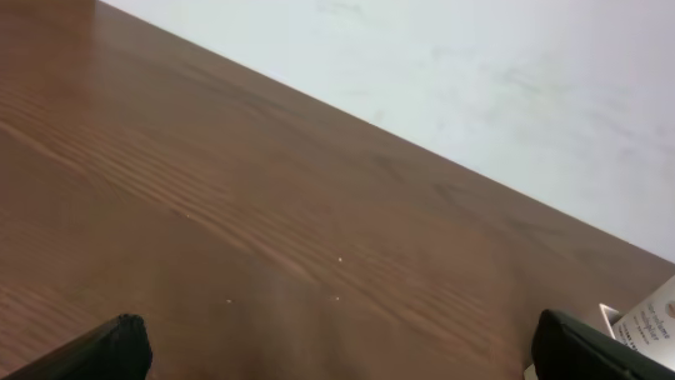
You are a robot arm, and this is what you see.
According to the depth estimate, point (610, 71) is 50 centimetres from the camera.
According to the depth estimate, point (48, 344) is 22 centimetres from the camera.
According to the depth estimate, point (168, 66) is 54 centimetres from the camera.
